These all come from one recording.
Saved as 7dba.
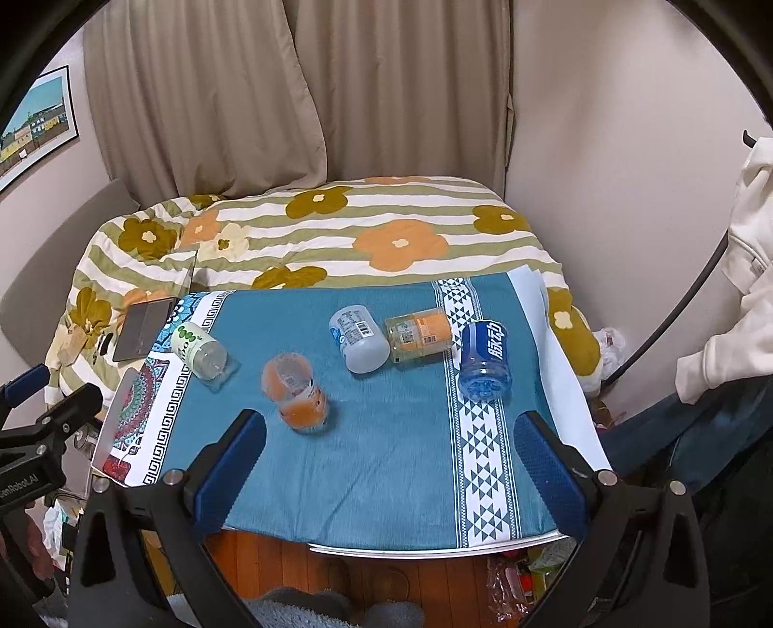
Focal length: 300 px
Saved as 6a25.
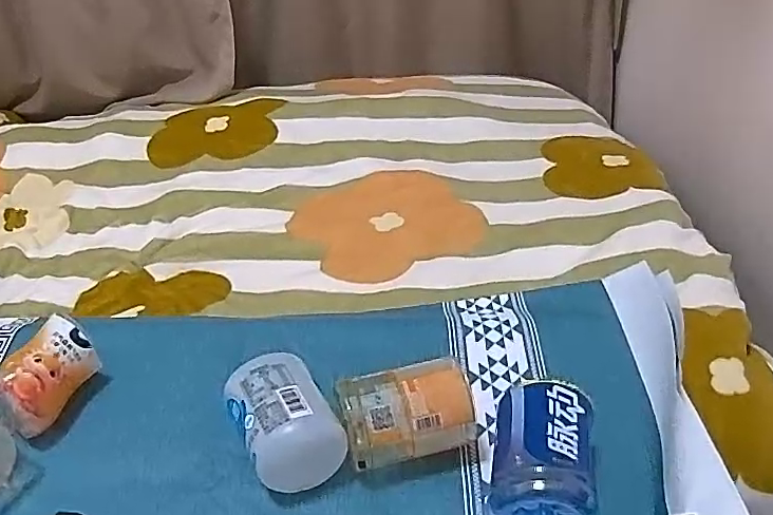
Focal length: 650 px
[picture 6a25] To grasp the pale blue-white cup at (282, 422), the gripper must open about 2.2 inches.
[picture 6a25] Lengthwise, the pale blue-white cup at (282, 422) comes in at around 3.6 inches.
